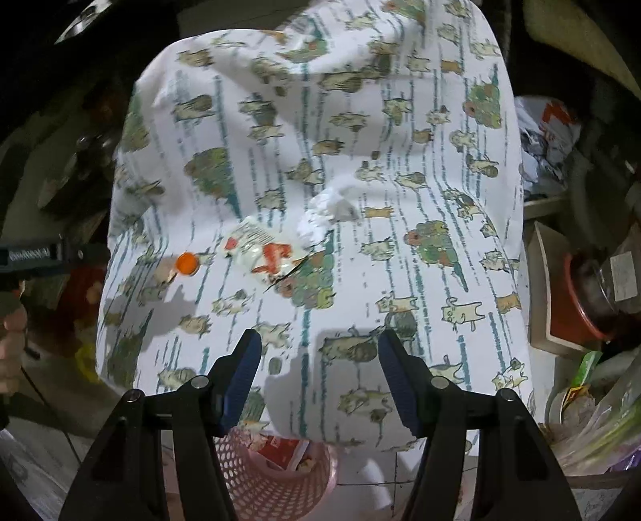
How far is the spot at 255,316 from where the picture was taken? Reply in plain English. Measured from the camera, the spot at 255,316 is 9.8 in away.
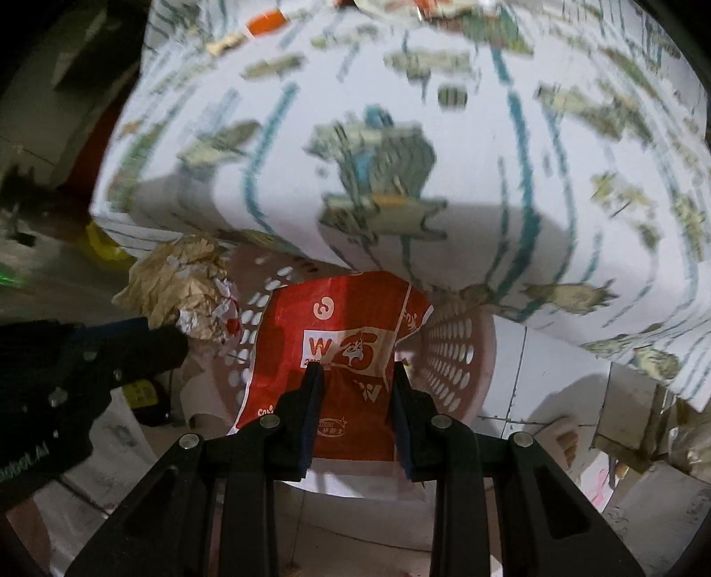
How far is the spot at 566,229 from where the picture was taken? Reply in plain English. Measured from the camera, the spot at 566,229 is 2.8 in away.
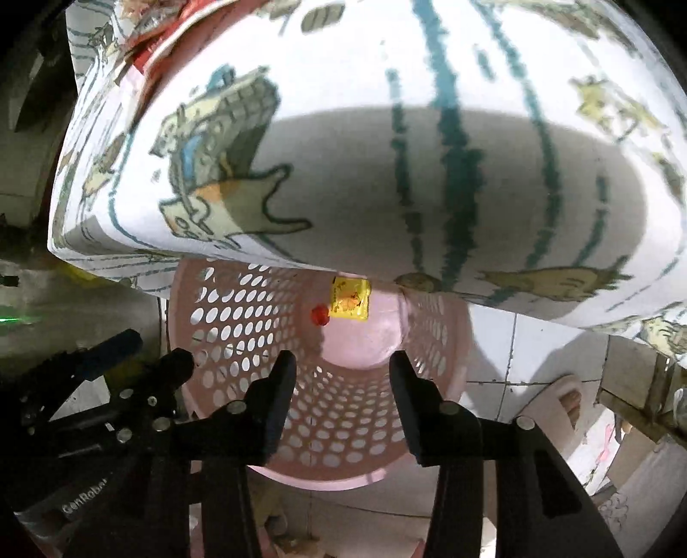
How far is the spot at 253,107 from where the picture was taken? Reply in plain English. Measured from the camera, the spot at 253,107 is 1.8 in away.
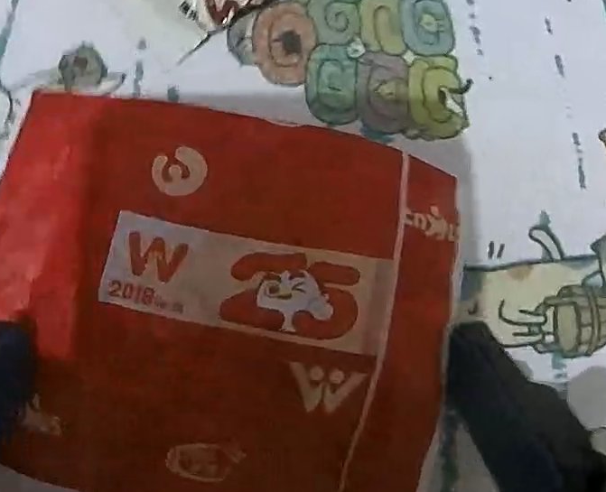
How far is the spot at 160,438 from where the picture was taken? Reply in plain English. Measured from the camera, the spot at 160,438 is 3.9 in away.
